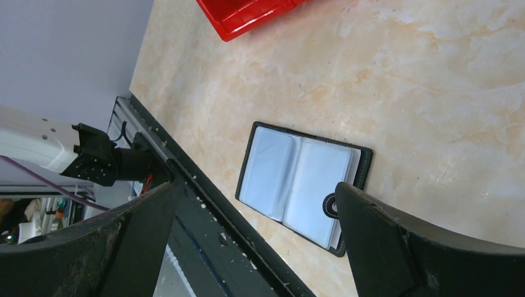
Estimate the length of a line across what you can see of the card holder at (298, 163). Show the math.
Physical size ≈ 10.0 cm
Opposite edges: (287, 227), (313, 136)
Size in the image = √((313 - 287)² + (227 - 136)²) = 95 px
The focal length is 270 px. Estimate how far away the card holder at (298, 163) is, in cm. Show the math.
Distance from the camera = focal length × physical size / size in the image = 270 × 10.0 / 95 = 28.4 cm
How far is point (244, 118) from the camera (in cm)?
36.1
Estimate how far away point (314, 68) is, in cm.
29.1
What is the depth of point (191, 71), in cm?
47.2
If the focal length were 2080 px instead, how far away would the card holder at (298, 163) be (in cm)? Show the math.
Distance from the camera = focal length × physical size / size in the image = 2080 × 10.0 / 95 = 218.9 cm
